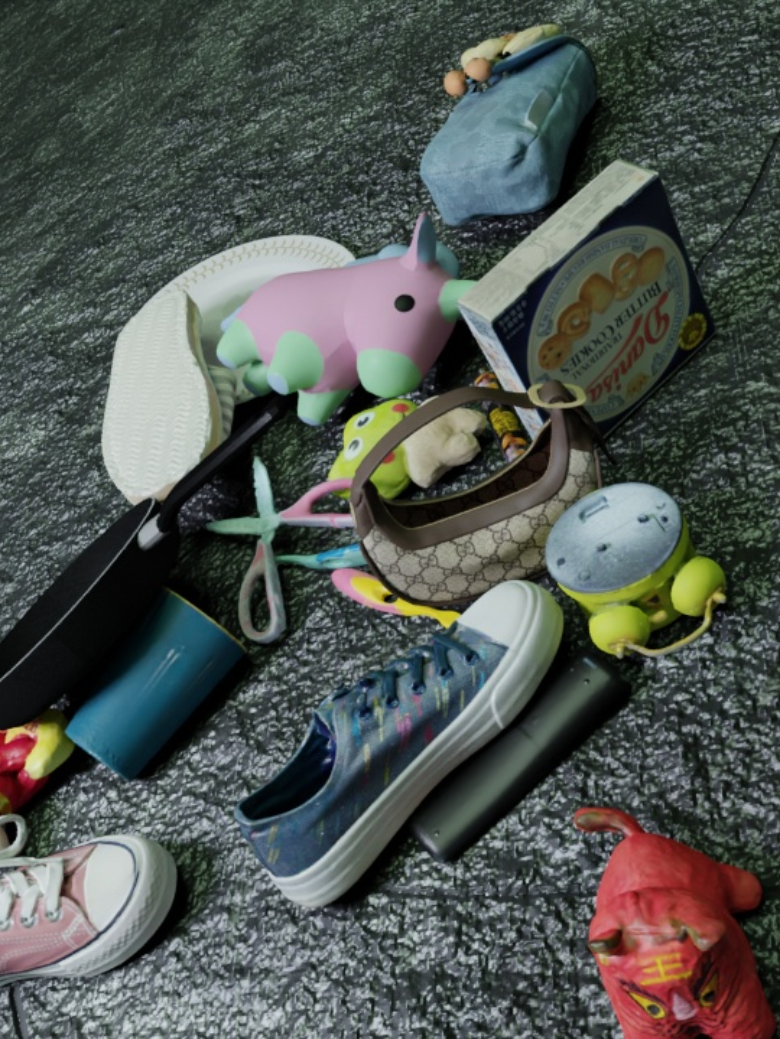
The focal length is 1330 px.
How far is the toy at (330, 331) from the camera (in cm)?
104.6
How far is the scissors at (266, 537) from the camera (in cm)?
96.9
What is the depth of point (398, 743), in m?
0.736
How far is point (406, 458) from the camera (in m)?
0.943
